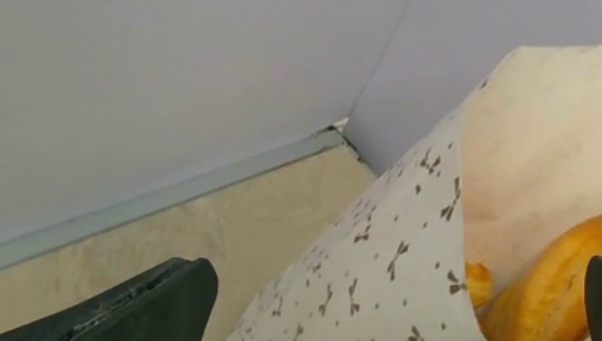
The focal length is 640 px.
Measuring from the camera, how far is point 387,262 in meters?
0.28

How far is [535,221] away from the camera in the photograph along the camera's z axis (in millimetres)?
464

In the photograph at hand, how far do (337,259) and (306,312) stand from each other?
0.05 meters

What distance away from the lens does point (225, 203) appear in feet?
2.20

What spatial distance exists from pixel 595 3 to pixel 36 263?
53.4 centimetres

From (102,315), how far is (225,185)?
58.3cm

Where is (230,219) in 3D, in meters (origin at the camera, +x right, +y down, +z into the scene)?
(-0.067, 0.049, 0.659)

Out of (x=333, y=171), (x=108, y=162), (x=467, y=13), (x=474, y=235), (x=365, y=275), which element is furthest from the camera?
(x=333, y=171)

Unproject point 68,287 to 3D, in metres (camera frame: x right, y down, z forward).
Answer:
(-0.185, 0.095, 0.563)

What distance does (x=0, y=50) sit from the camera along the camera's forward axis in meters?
0.43

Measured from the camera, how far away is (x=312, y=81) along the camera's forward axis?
27.58 inches

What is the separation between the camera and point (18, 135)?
49.5cm

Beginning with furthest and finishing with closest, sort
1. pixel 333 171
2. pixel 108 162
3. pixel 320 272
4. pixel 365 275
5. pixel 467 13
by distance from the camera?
pixel 333 171 → pixel 467 13 → pixel 108 162 → pixel 320 272 → pixel 365 275

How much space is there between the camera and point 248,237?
25.62 inches

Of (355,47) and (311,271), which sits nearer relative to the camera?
(311,271)

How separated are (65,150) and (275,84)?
0.21 m

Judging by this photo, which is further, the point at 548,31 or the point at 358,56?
the point at 358,56

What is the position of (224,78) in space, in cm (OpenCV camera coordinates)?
(-6.6, -8.3, 59.5)

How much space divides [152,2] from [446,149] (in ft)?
0.96

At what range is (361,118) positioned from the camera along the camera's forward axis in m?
0.81

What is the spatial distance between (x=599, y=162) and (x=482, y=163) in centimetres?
9.3

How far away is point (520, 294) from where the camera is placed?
0.41m

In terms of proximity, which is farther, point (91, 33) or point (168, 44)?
point (168, 44)
